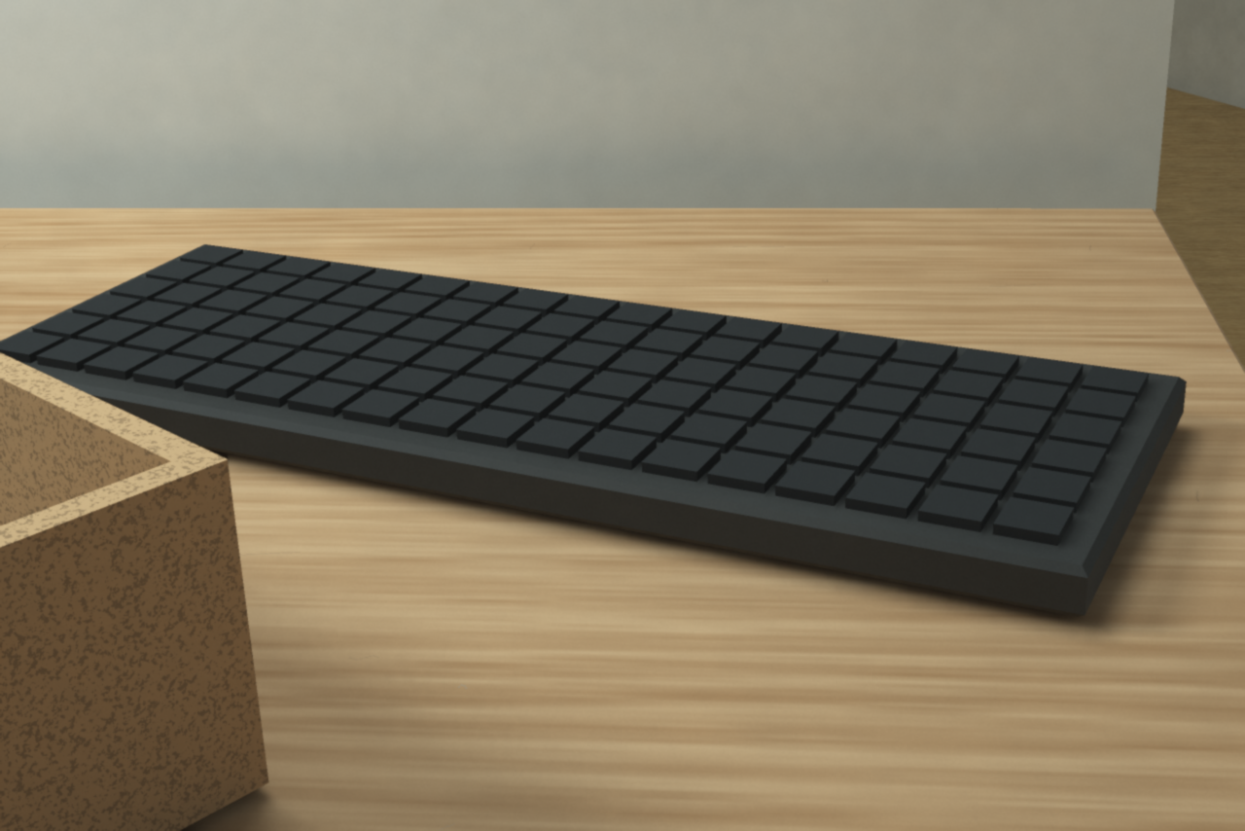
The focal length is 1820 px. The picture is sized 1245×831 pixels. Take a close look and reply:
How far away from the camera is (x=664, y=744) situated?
0.396 meters

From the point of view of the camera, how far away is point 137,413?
546 millimetres

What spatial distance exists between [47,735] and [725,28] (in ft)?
1.700

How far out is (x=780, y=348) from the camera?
55.6 cm

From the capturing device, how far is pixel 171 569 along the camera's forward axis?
351 mm

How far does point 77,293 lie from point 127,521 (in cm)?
36.6

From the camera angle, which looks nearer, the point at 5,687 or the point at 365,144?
the point at 5,687

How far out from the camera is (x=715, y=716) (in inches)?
15.99

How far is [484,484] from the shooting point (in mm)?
498

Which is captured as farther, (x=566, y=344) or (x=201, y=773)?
(x=566, y=344)

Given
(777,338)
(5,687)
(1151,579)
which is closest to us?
(5,687)

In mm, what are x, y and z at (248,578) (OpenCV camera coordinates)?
(-97, 42, 472)

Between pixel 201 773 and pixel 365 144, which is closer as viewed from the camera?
pixel 201 773

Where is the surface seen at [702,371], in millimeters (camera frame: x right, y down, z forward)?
(24, -13, 541)

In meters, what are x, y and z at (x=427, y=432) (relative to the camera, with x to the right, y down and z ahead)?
(-0.055, 0.005, 0.512)

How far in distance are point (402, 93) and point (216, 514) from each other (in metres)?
0.480

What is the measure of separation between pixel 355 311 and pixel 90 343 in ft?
0.276

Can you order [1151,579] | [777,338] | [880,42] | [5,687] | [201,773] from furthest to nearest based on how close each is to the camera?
[880,42] → [777,338] → [1151,579] → [201,773] → [5,687]

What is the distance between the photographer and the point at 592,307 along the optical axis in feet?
1.951

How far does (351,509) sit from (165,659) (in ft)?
0.506

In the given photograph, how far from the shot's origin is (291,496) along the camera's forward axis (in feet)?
1.693

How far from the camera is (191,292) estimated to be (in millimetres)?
620

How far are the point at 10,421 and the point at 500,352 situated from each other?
0.190 meters
